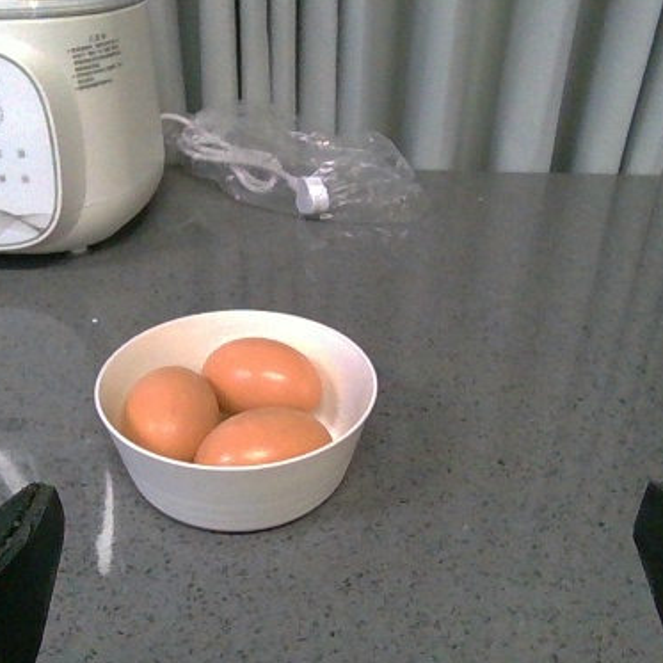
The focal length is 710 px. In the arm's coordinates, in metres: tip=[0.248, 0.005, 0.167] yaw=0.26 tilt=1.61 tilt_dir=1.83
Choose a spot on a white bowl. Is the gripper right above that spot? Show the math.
White bowl: pixel (208, 496)
Where the gripper would land: below the picture
Gap right in the picture ≈ -0.036 m
Gap up in the picture ≈ 0.129 m
Picture right, in the arm's axes = (cos(yaw), sin(yaw)) = (cos(0.26), sin(0.26)) = (0.966, 0.257)
Picture up, in the arm's axes = (-sin(yaw), cos(yaw)) = (-0.257, 0.966)
Move = gap right * picture right + gap up * picture up = -0.036 * (0.966, 0.257) + 0.129 * (-0.257, 0.966) = (-0.068, 0.115) m
New position = tip + move = (0.248, 0.005) + (-0.068, 0.115) = (0.180, 0.120) m
Length of the move = sqrt((-0.068)^2 + 0.115^2) = 0.134 m
Lined up (within 0.02 m)? 0.134 >= 0.02, so no
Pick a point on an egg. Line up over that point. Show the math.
Egg: pixel (263, 434)
Where the gripper would land: below the picture
Gap right in the picture ≈ -0.015 m
Gap up in the picture ≈ 0.148 m
Picture right, in the arm's axes = (cos(yaw), sin(yaw)) = (cos(0.26), sin(0.26)) = (0.966, 0.257)
Picture up, in the arm's axes = (-sin(yaw), cos(yaw)) = (-0.257, 0.966)
Move = gap right * picture right + gap up * picture up = -0.015 * (0.966, 0.257) + 0.148 * (-0.257, 0.966) = (-0.053, 0.139) m
New position = tip + move = (0.248, 0.005) + (-0.053, 0.139) = (0.195, 0.144) m
Length of the move = sqrt((-0.053)^2 + 0.139^2) = 0.149 m
Lined up before moving (within 0.02 m)? 0.149 >= 0.02, so no
